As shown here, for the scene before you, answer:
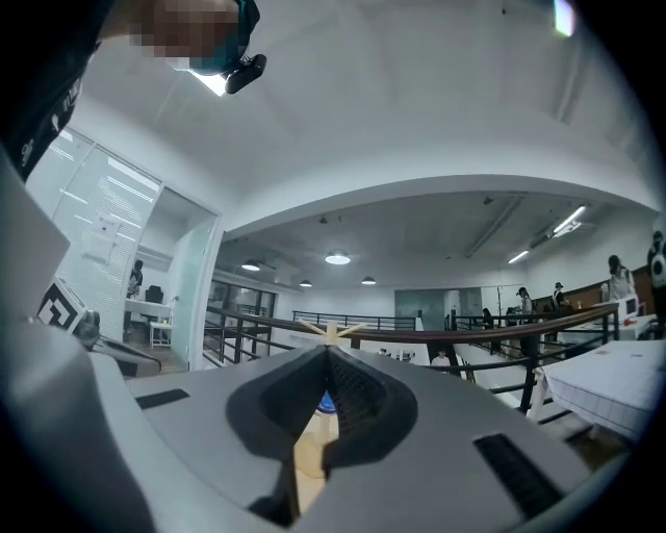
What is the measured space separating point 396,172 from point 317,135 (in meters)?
1.590

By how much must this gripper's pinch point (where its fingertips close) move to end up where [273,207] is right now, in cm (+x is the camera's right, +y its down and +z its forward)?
(-67.2, -78.4, 165.0)

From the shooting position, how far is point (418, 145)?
1181 millimetres

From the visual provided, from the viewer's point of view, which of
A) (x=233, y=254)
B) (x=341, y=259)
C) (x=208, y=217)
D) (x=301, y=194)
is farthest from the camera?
(x=233, y=254)

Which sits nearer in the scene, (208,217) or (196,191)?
(196,191)

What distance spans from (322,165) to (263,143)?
1.322m

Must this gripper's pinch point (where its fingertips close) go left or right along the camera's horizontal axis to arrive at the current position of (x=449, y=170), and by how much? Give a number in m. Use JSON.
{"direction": "right", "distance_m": 0.991}

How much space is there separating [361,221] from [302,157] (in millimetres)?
2178

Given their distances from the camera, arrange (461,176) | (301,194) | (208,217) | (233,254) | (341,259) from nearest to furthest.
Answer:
(461,176) → (301,194) → (208,217) → (341,259) → (233,254)

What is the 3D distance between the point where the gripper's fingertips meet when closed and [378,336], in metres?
1.003

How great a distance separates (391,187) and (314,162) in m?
1.074

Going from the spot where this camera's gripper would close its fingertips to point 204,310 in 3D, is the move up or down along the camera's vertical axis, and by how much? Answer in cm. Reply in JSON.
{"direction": "down", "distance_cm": 51.8}

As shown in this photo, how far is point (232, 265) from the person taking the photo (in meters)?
4.550

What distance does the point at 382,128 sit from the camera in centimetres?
144.7

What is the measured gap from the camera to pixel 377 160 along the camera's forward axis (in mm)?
1321

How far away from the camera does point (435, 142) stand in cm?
111.3

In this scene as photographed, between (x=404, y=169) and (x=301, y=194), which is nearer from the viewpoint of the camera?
(x=404, y=169)

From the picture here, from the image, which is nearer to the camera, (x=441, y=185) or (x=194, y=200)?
(x=441, y=185)

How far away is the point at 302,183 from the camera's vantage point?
1.673m

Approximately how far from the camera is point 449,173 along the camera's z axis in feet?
3.206

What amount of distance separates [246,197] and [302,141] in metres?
1.273

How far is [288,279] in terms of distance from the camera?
5499mm

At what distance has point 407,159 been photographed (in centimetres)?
118.3

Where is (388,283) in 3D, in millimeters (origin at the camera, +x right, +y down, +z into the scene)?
(2282, 590, 5851)

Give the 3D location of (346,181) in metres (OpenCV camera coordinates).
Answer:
(0.156, -0.836, 1.394)

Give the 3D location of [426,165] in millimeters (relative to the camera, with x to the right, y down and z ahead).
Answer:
(834, -897, 1090)

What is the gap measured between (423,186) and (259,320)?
1.956m
